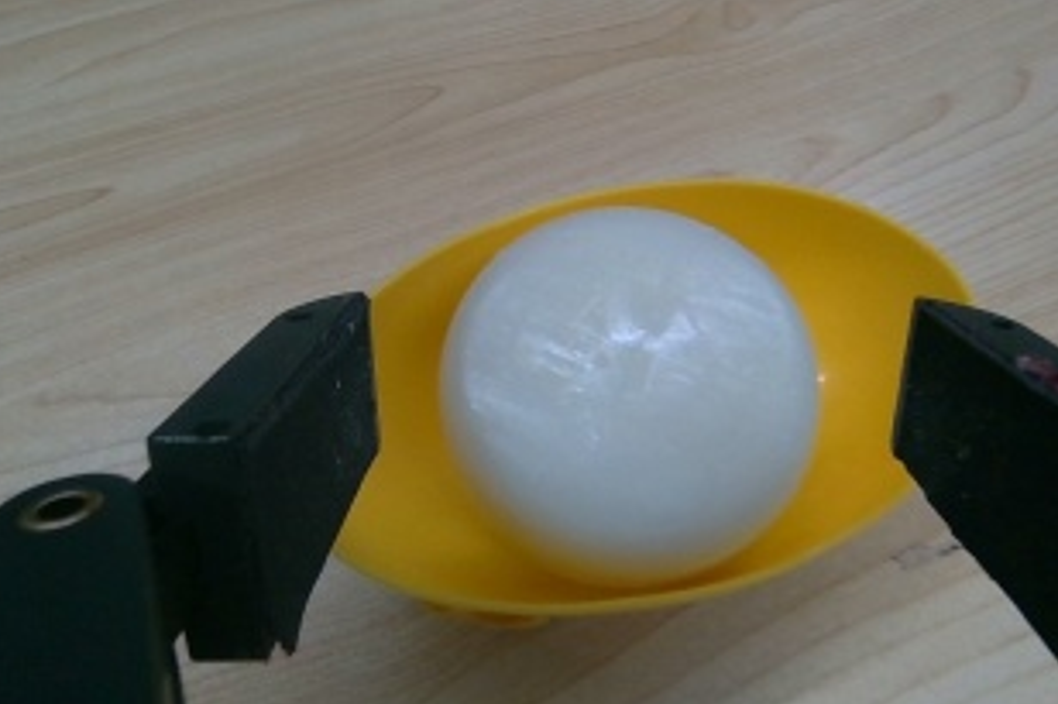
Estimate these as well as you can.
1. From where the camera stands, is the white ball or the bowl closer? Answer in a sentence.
It looks like the white ball is nearer.
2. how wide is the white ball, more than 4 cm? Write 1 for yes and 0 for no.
1
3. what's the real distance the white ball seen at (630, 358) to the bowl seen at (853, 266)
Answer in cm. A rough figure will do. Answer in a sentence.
That's roughly 6 cm.
